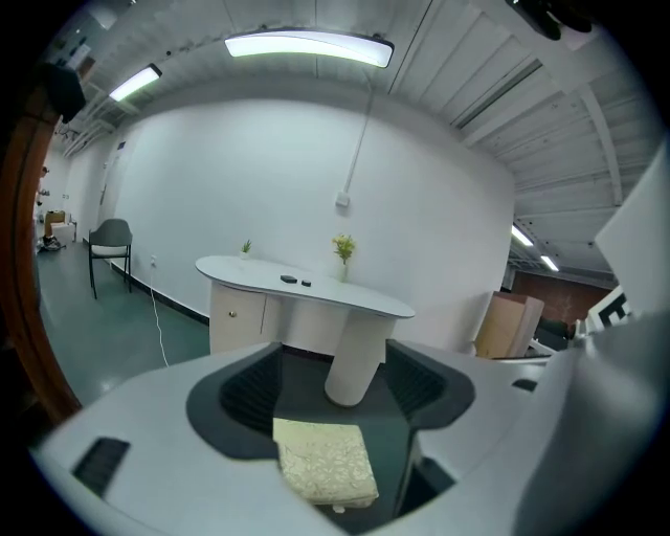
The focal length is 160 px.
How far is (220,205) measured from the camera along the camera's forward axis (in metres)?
1.02

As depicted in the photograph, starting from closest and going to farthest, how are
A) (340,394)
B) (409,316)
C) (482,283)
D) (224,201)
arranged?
(409,316) < (340,394) < (224,201) < (482,283)

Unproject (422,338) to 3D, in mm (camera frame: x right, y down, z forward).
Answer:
(779, 631, 1264)

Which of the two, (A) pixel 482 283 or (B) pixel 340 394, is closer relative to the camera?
(B) pixel 340 394

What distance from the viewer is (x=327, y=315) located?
1182 millimetres

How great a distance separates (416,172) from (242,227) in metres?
1.42

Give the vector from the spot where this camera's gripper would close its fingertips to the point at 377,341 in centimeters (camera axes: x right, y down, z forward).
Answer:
(20.7, 32.9, 66.4)

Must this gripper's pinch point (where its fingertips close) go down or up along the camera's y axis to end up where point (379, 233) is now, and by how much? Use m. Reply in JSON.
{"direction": "up", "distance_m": 0.313}

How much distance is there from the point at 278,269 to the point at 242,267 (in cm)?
23.0

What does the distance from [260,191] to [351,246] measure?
0.78 m

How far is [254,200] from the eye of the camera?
1.03 meters

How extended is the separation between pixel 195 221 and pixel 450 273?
2.20 metres

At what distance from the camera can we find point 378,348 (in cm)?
78.8

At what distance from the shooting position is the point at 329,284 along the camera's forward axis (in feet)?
3.04

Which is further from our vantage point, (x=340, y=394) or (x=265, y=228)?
(x=265, y=228)

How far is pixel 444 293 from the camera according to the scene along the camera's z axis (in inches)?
48.05

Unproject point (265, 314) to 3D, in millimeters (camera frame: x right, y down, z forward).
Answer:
(-331, 212, 685)

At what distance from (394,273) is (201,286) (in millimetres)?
1581

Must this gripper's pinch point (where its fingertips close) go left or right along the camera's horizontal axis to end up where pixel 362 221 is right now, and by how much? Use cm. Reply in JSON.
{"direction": "right", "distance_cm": 18.2}

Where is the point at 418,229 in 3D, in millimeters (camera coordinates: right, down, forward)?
(638, -309, 1134)

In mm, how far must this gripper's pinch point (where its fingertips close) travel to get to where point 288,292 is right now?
544

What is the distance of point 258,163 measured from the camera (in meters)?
1.00

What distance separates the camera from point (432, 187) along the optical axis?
109.7cm

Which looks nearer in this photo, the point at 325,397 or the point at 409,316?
the point at 409,316

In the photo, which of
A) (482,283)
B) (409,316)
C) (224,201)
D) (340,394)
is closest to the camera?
(409,316)

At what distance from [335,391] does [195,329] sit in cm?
124.6

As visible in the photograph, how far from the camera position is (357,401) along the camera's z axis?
33.61 inches
